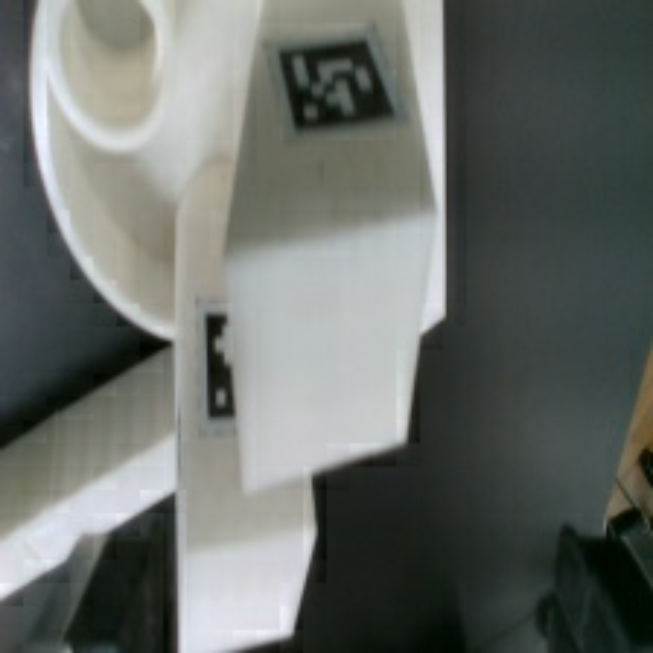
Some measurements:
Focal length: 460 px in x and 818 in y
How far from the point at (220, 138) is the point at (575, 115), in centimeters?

16.3

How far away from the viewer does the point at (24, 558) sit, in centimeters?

19.0

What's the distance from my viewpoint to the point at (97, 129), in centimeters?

12.5

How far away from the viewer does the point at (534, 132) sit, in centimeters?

21.3

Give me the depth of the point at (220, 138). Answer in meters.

0.160

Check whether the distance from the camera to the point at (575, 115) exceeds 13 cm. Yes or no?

Yes

